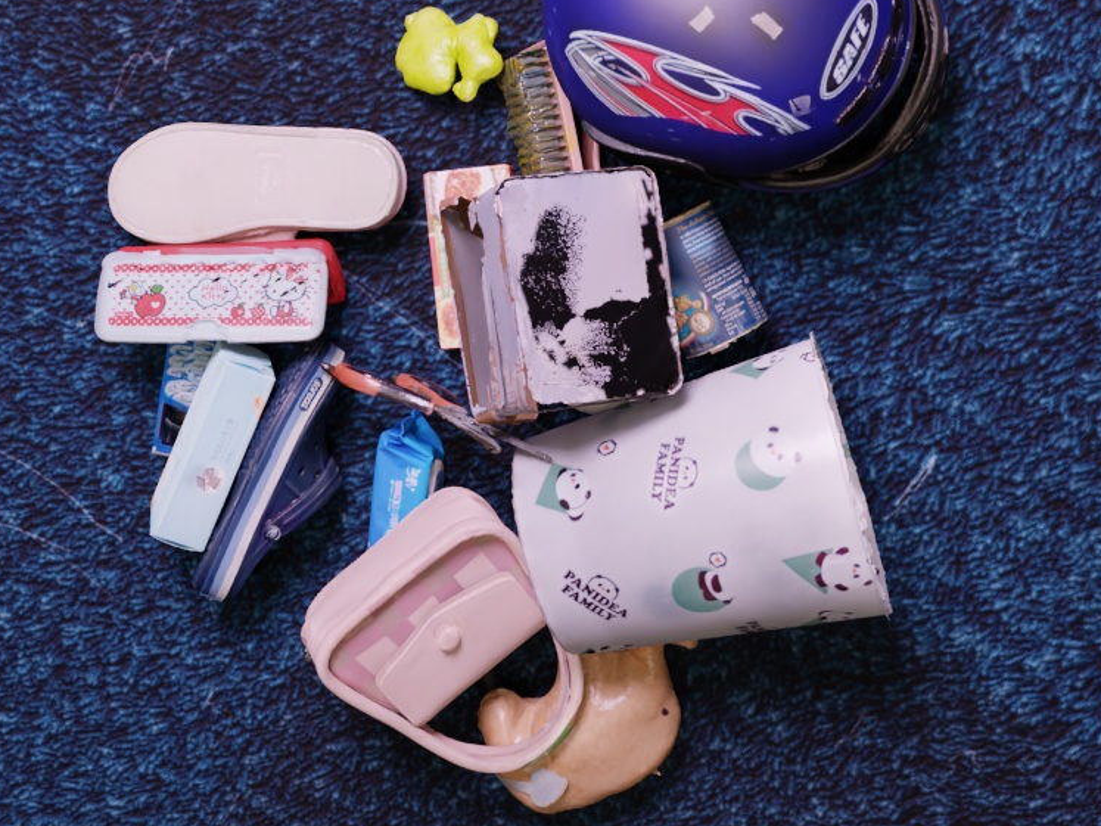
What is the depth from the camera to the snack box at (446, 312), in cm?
116.6
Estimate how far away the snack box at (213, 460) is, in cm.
117.2
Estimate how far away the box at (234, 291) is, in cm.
115.7
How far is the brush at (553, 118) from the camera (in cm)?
112.4
